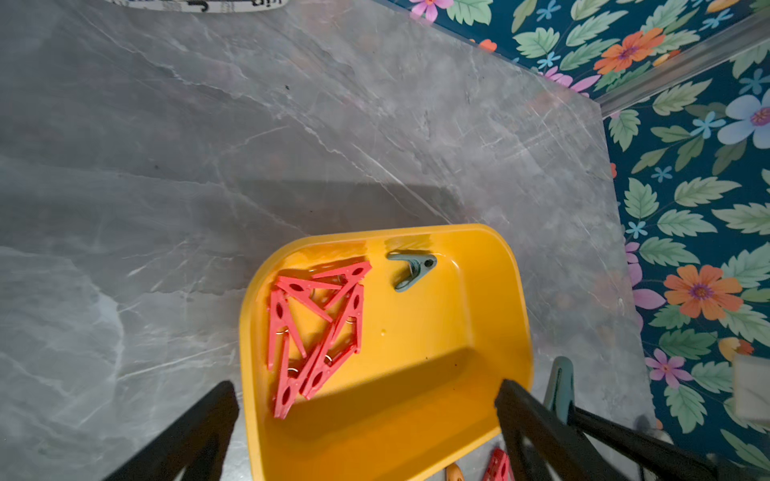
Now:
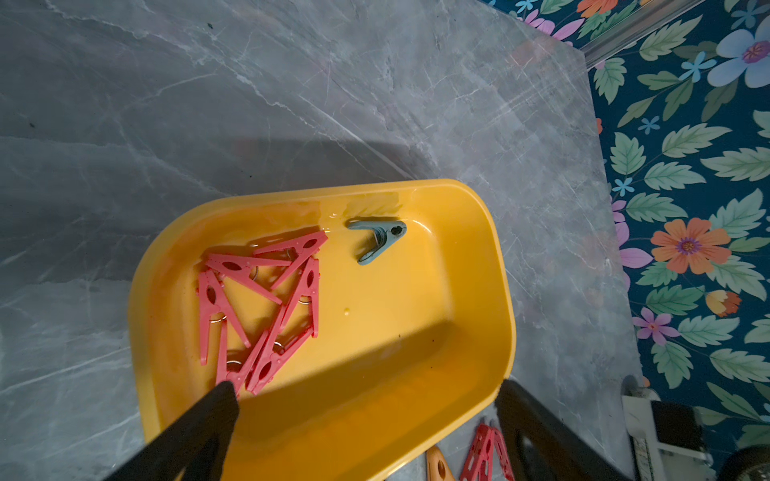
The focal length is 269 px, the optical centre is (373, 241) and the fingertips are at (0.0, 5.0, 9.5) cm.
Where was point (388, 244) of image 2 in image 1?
[421, 275]
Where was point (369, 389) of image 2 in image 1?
[401, 404]
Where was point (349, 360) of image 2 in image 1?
[384, 376]
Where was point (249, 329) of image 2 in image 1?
[305, 342]
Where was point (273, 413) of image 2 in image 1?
[320, 417]
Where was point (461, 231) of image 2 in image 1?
[485, 268]
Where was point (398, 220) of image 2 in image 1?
[430, 254]
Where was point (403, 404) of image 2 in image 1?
[429, 421]
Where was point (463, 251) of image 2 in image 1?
[486, 285]
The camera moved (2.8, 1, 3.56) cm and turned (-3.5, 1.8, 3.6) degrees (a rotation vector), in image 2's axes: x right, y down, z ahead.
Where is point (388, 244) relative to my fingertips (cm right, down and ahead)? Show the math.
Same point in image 1: (421, 275)
Lens distortion: small
Without the rotation = (421, 275) rotated by (3.5, -1.8, -3.6) degrees = (414, 256)
Disparity in x = 414 − 388 = 26 px
Pixels from centre = 414 − 373 = 41 px
Depth = (focal length × move right − pixels from centre × move ahead) / disparity = (269 × 2.8 − 41 × 3.56) / 26 = (753.2 − 145.96) / 26 = 607.24 / 26 = 23.4 cm
Right of the camera = (x − centre x) × depth / focal length = (388 − 373) × 23.4 / 269 = 1.3 cm
Down from the camera = (y − centre y) × depth / focal length = (244 − 241) × 23.4 / 269 = 0.3 cm
From the fingertips = (right, down, depth) − fingertips = (1.3, 0.3, 23.4) − (0.0, 5.0, 9.5) = (1.3, -4.7, 13.9) cm
If I closed now, would that point be between the fingertips? no
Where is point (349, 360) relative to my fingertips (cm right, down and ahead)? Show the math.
Same point in image 1: (384, 376)
Lens distortion: small
Without the rotation = (384, 376) rotated by (3.5, -1.8, -3.6) degrees = (383, 355)
Disparity in x = 383 − 349 = 34 px
Pixels from centre = 383 − 373 = 10 px
Depth = (focal length × move right − pixels from centre × move ahead) / disparity = (269 × 2.8 − 10 × 3.56) / 34 = (753.2 − 35.6) / 34 = 717.6 / 34 = 21.1 cm
Right of the camera ≈ -1.8 cm
Down from the camera ≈ 8.7 cm
From the fingertips = (right, down, depth) − fingertips = (-1.8, 8.7, 21.1) − (0.0, 5.0, 9.5) = (-1.8, 3.7, 11.6) cm
If I closed now, would that point be between the fingertips? no
